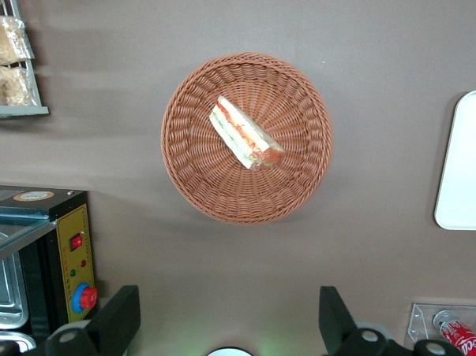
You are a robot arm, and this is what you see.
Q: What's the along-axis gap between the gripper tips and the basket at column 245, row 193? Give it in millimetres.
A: ~429 millimetres
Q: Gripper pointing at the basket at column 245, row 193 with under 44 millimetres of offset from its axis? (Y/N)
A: Y
